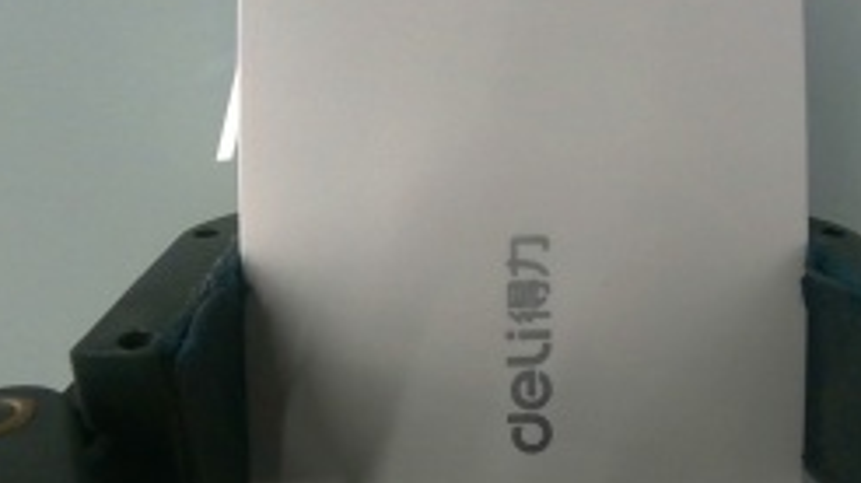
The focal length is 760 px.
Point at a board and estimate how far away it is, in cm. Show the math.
Position in the image: (526, 155)
Endpoints: (253, 314), (799, 314)
Size in the image = 799 - 253 = 546 px
Real size: about 6.1 cm
Depth = focal length * real size / size in the image = 760 * 6.1 / 546 = 8.5 cm
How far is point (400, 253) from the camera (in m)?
0.085
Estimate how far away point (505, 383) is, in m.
0.086
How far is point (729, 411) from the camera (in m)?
0.085
